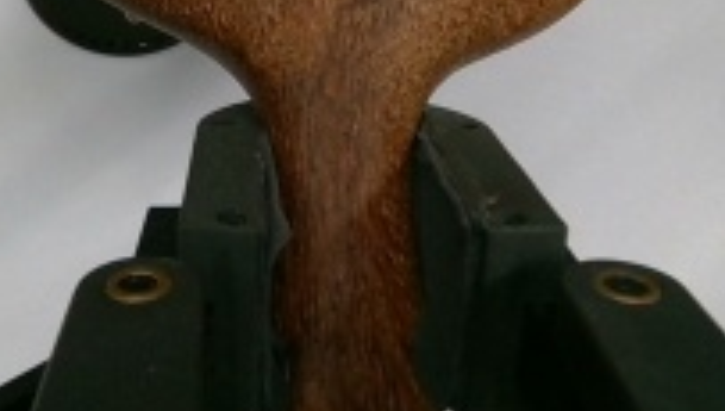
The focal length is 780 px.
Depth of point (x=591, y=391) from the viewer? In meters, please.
About 0.070 m from the camera.
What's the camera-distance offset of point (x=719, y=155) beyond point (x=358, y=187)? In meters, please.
My estimate is 0.224 m.
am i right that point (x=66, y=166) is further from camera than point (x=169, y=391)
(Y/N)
Y
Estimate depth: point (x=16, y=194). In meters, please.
Depth: 0.265 m.
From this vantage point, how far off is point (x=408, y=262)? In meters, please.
The camera is 0.097 m from point (x=408, y=262).
